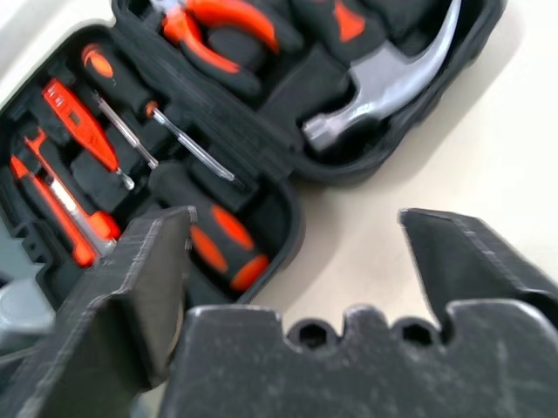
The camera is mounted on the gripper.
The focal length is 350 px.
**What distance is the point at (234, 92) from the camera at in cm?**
20.7

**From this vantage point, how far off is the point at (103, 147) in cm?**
22.5

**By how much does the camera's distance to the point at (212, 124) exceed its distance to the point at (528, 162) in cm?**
3.7

